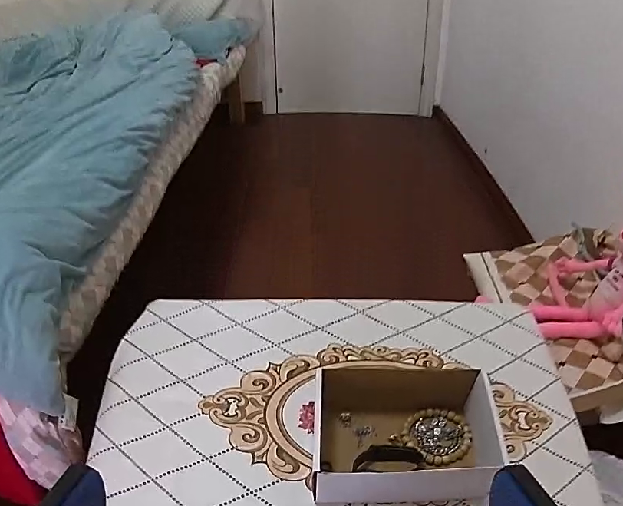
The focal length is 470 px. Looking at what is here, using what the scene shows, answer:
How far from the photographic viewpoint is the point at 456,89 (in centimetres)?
225.4

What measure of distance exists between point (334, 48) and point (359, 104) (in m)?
0.359

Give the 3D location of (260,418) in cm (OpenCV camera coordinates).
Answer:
(-5.7, 18.5, 50.4)

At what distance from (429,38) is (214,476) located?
2.470 metres

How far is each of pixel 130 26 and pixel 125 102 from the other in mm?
847

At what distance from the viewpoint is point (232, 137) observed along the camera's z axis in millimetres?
2331

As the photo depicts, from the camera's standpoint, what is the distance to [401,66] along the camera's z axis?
2.436 meters

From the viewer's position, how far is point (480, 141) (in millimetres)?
1960

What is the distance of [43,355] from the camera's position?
0.505 metres

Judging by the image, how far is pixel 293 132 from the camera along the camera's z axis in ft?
7.786

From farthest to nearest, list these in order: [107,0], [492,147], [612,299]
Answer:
1. [107,0]
2. [492,147]
3. [612,299]

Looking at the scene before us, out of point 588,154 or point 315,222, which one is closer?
point 588,154

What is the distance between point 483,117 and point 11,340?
76.05 inches

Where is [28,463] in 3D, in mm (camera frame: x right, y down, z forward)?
(-416, 291, 545)

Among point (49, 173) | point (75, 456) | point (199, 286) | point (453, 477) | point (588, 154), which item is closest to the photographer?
point (453, 477)

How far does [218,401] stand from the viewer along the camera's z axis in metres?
0.522

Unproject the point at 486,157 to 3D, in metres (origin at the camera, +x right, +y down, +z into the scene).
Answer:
(0.750, -0.428, 1.912)

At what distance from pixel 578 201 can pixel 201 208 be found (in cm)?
130.1

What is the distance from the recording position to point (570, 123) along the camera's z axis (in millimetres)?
1197

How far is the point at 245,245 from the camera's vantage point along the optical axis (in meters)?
1.561

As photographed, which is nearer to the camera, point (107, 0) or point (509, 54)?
point (509, 54)

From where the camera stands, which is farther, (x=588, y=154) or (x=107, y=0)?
(x=107, y=0)

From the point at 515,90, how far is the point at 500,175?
14.14 inches
